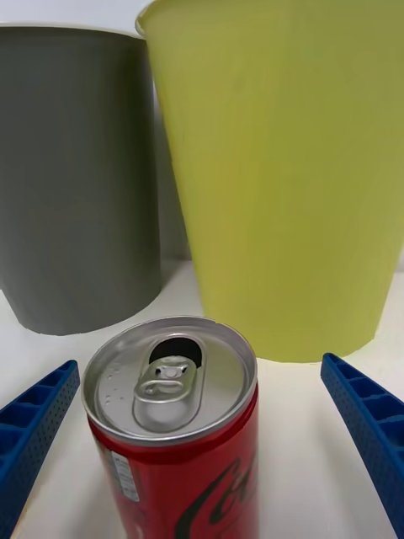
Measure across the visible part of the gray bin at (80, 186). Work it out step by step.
Real span ≈ 23.1 cm
Edge pixels: (80, 29), (80, 331)
Span in the image = 331 − 29 = 302 px
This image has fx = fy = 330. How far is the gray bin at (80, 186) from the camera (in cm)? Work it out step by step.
Distance from the camera = focal length × real span ÷ span in the image = 330 × 23.1 ÷ 302 = 25.2 cm
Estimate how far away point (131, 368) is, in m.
0.106
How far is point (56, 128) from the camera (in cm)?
22.0
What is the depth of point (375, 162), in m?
0.176
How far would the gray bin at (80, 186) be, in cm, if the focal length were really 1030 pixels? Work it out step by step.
Distance from the camera = focal length × real span ÷ span in the image = 1030 × 23.1 ÷ 302 = 78.8 cm
